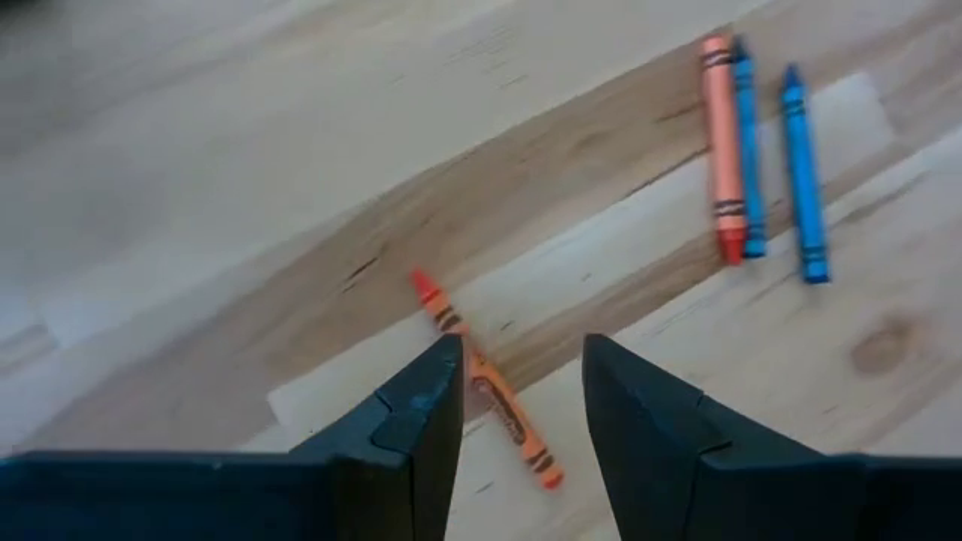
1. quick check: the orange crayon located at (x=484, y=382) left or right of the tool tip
left
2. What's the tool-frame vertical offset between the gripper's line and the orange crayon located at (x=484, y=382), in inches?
1.7 in down
